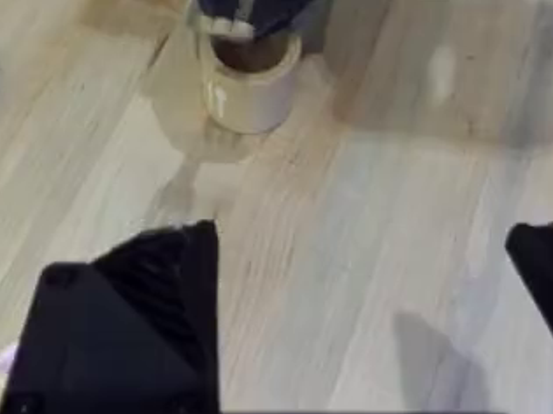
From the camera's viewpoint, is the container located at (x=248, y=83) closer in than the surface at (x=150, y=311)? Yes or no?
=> No
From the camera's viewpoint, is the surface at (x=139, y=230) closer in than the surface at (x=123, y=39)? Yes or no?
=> Yes
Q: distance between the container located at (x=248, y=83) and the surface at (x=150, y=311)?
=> 23.9 cm
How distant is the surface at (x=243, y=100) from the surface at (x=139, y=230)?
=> 9.8 cm
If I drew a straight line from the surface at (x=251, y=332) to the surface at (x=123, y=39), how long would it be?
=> 21.9 cm
